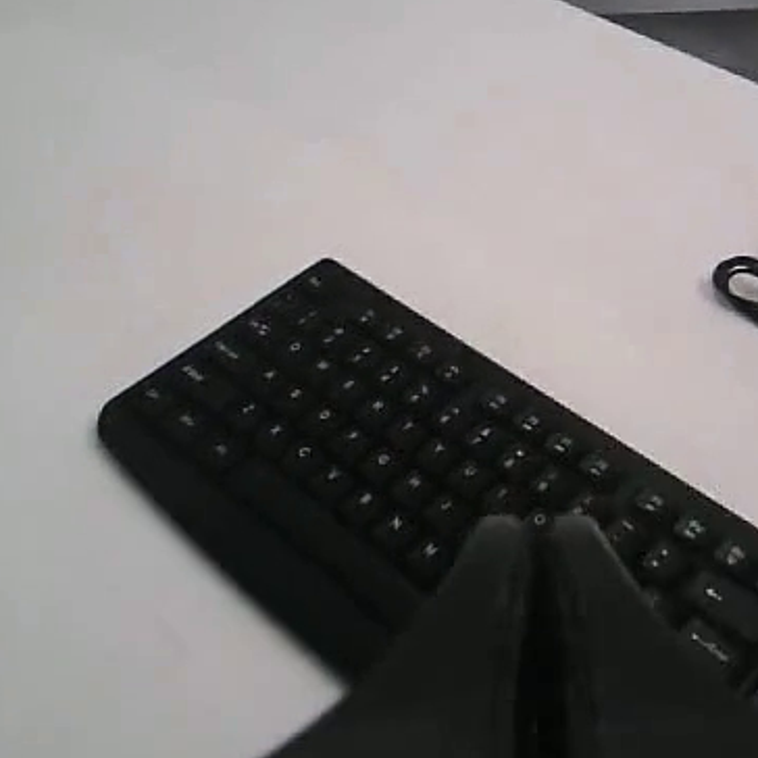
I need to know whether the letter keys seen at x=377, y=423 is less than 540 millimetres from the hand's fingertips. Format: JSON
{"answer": true}

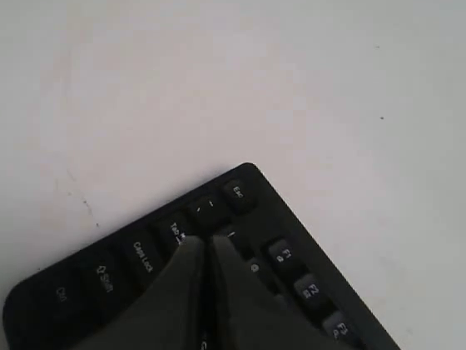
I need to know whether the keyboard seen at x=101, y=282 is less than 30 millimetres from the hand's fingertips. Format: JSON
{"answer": false}

